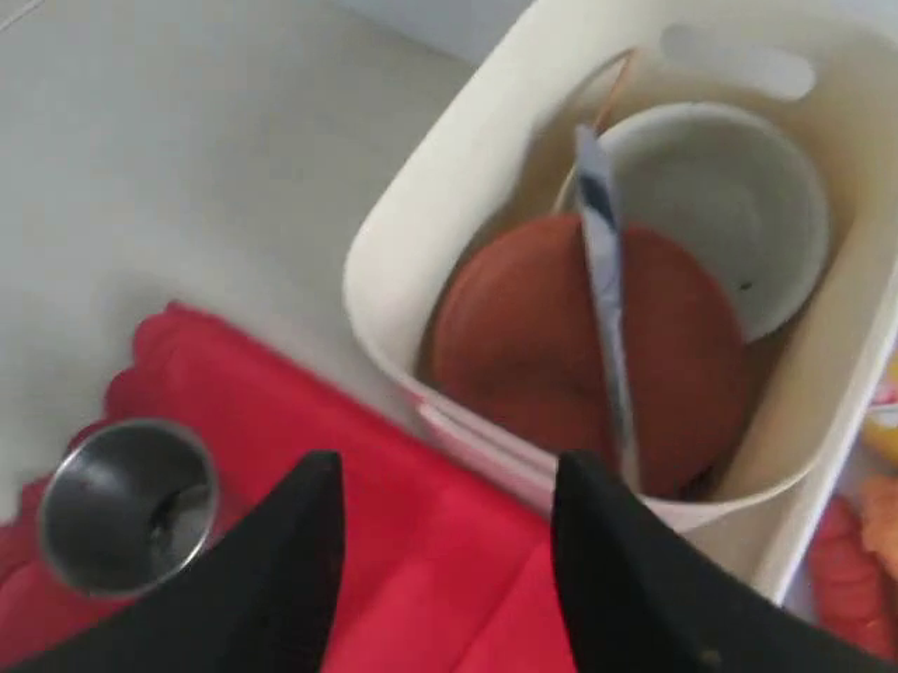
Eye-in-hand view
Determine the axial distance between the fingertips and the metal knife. 0.212 metres along the approach axis.
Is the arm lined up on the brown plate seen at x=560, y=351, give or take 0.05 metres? Nope
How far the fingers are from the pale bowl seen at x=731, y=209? The gap is 0.306 metres.
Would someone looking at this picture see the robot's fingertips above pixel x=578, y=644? Yep.
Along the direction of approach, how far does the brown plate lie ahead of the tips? Roughly 0.218 metres.
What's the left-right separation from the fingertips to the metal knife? My estimate is 0.079 metres right.
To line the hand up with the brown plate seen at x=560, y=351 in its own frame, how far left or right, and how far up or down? Move the gripper 0.059 metres right and 0.068 metres down.
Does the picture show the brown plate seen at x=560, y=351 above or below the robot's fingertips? In the picture, the brown plate seen at x=560, y=351 is above the robot's fingertips.
